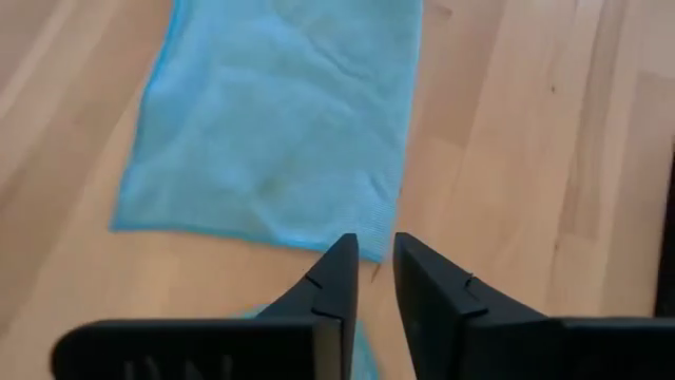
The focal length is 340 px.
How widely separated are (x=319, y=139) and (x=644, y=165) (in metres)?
0.298

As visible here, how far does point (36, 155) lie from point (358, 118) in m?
0.260

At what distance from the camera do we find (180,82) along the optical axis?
11.37 inches

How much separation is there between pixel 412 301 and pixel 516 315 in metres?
0.021

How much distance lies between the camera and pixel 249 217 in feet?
0.889

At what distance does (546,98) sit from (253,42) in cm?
27.3

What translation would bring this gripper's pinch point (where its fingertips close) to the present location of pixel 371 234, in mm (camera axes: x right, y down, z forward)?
(15, 15, 166)

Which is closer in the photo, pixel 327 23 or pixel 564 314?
pixel 564 314

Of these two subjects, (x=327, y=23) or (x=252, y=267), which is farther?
(x=327, y=23)

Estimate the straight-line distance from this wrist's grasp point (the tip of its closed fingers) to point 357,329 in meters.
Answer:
0.174

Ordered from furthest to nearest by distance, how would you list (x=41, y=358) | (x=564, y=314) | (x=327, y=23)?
1. (x=327, y=23)
2. (x=564, y=314)
3. (x=41, y=358)

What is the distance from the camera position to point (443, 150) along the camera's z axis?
0.296m

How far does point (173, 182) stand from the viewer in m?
0.272

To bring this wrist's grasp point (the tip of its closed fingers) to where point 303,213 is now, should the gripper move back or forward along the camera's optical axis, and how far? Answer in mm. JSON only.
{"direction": "forward", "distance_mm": 165}

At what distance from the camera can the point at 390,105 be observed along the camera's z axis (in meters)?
0.299

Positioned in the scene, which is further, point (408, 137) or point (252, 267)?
point (408, 137)

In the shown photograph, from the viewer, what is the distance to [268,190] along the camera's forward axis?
27.6 cm

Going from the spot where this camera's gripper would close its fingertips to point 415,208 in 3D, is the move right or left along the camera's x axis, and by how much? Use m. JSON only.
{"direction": "right", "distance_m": 0.052}

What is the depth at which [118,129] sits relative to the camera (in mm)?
277

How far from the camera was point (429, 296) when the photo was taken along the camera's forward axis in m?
0.066

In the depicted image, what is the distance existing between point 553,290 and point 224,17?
1.210ft

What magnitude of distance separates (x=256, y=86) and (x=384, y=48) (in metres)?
0.120

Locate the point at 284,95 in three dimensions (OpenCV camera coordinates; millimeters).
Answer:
(-48, -84, 293)

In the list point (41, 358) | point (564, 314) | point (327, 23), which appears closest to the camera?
point (41, 358)

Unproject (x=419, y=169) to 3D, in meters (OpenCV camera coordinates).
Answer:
(0.067, -0.020, 0.291)

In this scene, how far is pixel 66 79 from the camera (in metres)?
0.282

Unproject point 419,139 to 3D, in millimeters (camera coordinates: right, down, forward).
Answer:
(68, -46, 296)
